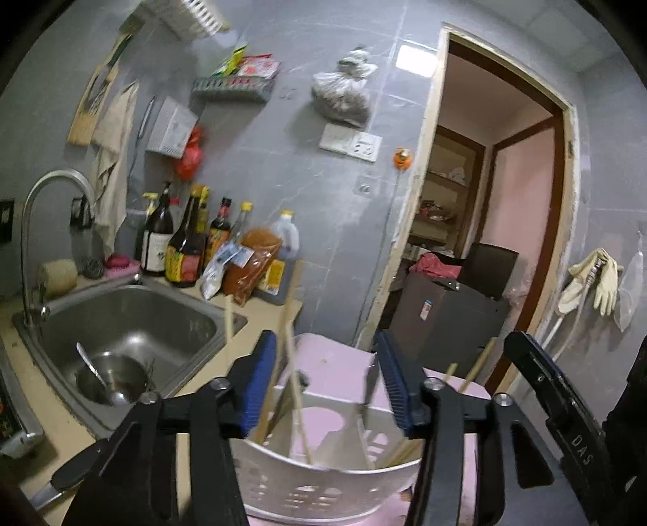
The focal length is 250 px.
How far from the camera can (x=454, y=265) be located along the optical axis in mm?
1633

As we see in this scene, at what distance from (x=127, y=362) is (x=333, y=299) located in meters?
0.592

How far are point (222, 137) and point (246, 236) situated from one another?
1.199 feet

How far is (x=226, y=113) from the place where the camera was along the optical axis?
671 mm

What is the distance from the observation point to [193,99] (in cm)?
58.8

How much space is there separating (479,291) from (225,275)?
137.3 centimetres

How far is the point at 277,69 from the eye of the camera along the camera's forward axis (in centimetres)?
60.3

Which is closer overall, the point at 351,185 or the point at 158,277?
the point at 158,277

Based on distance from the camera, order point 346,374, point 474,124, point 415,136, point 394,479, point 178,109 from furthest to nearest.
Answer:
1. point 474,124
2. point 415,136
3. point 178,109
4. point 346,374
5. point 394,479

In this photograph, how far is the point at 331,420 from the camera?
188 millimetres

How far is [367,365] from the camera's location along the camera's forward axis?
48.2 centimetres

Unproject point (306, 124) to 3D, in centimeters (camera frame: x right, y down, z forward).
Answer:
(-5.7, -45.4, 66.2)

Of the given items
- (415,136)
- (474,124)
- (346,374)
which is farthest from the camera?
(474,124)

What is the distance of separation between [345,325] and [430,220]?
1526 millimetres

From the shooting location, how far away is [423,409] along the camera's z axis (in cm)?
7.0

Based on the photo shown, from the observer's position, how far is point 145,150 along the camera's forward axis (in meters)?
0.502

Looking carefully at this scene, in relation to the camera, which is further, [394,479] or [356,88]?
[356,88]

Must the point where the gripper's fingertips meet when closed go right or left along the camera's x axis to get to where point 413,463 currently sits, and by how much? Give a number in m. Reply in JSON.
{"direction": "right", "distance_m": 0.064}

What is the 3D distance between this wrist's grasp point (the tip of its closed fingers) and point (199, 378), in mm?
279

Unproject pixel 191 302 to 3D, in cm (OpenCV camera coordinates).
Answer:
(-31.5, 6.9, 52.6)

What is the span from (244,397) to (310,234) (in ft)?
2.200

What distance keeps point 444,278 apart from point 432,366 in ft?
2.123

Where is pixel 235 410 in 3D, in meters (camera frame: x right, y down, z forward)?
(-0.029, 0.045, 0.069)

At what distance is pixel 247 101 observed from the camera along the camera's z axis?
25.59 inches

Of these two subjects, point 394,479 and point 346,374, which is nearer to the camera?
point 394,479

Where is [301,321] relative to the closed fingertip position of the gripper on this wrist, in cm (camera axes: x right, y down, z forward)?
(-7.5, 12.0, 64.5)

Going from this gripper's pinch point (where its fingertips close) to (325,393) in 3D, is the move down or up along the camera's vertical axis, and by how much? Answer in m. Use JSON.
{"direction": "down", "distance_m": 0.159}
